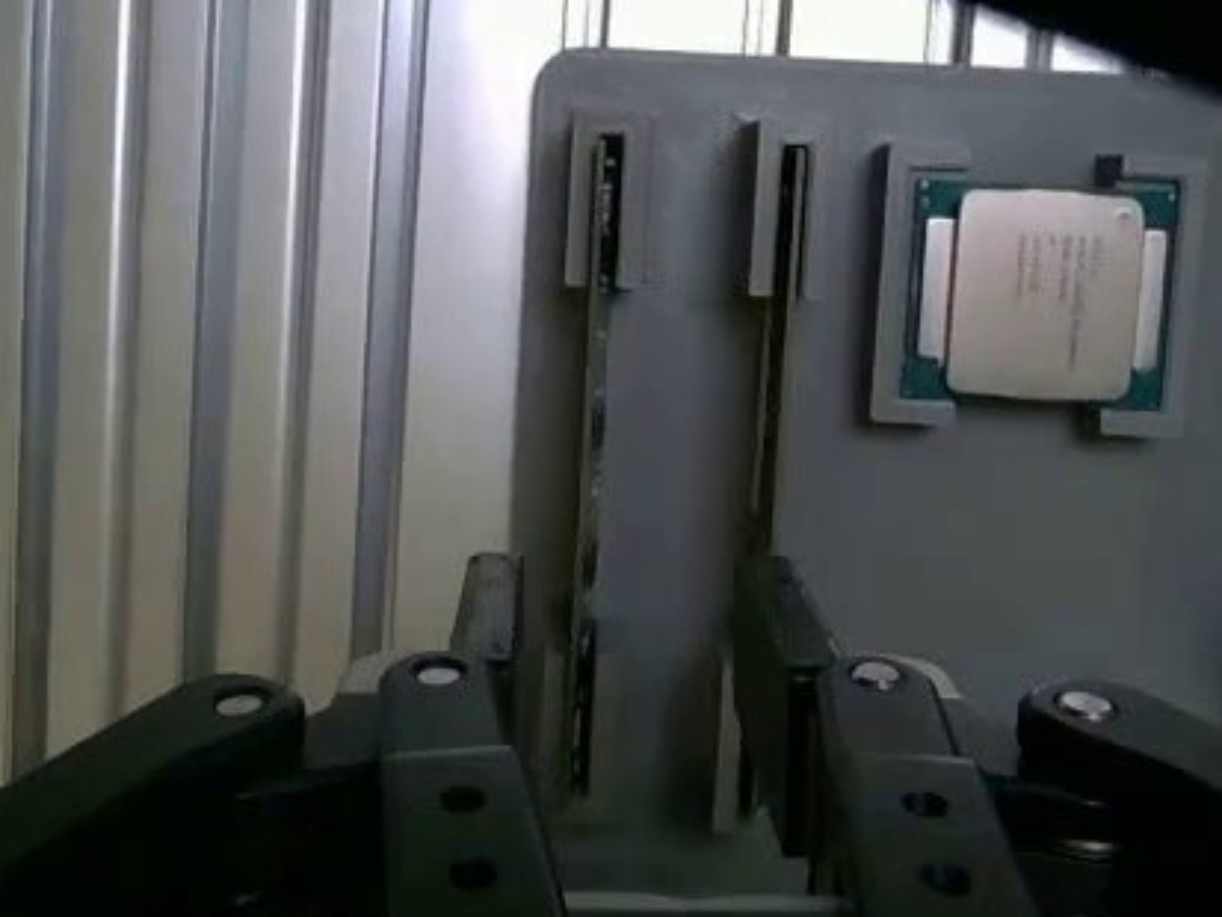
(1) I need the width of the processor chip seen at (x=1048, y=264). Use metres.
Solution: about 0.038 m
(2) How far off is the processor chip seen at (x=1048, y=264) from whoever took this picture, in metres?
Solution: about 0.235 m
